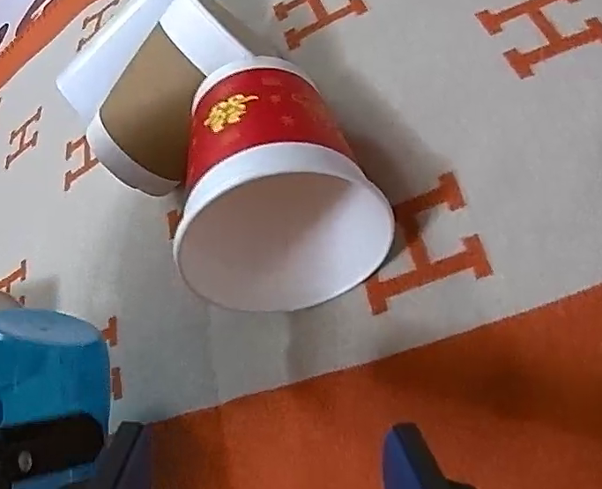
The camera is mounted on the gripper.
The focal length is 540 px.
> Is it the point at (315, 352) or the point at (112, 361) that's closer to the camera?
the point at (315, 352)
> Check whether the distance from the camera to the point at (579, 256) is below 200 millimeters. Yes or no?
yes
> Give me the direct distance from the point at (134, 354) to the point at (315, 352).
~95 millimeters
> Which is nearest the camera out of the point at (282, 171) and the point at (169, 85)?
the point at (282, 171)
